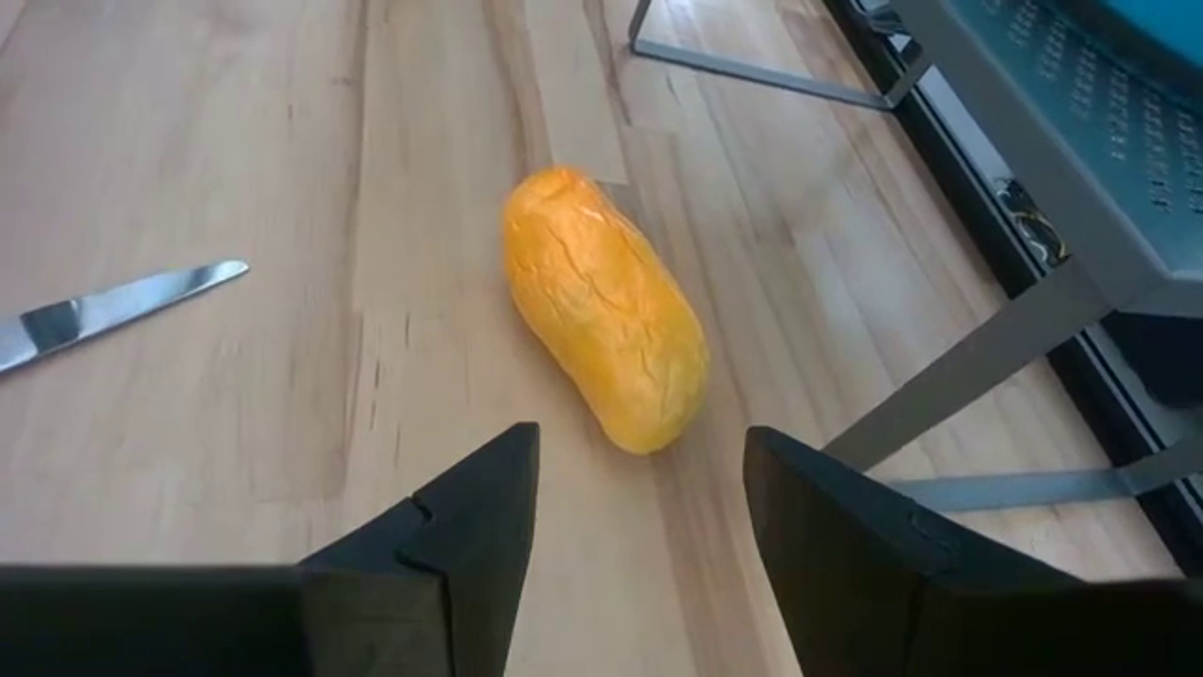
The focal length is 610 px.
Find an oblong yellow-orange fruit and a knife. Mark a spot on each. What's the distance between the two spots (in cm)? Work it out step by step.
Oblong yellow-orange fruit: at (598, 299), depth ~ 21.6 cm
Knife: at (64, 322), depth ~ 19.7 cm
Gap in the image plane ~ 17.4 cm
Depth gap = 21.6 - 19.7 = 1.9 cm
Distance = sqrt(gap in the image plane**2 + depth gap**2) = sqrt(17.4**2 + 1.9**2) = 17.5 cm
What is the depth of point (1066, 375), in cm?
35.4
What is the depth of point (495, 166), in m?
0.303
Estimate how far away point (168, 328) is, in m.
0.209
